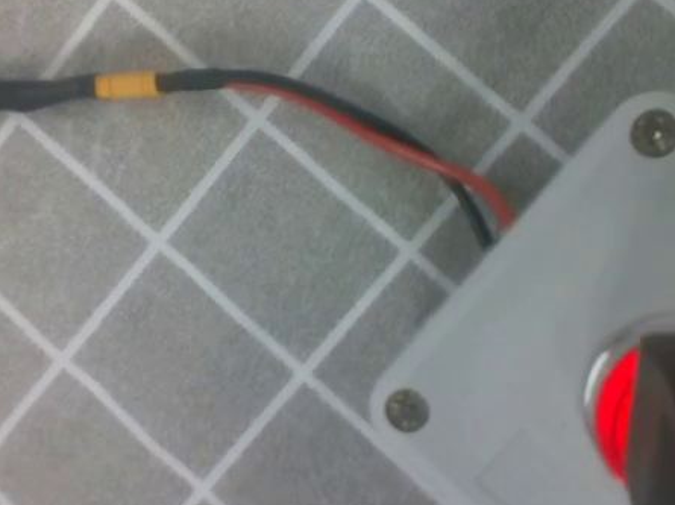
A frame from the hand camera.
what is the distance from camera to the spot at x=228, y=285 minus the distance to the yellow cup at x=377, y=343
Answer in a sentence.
I don't see the yellow cup anywhere in the frame.
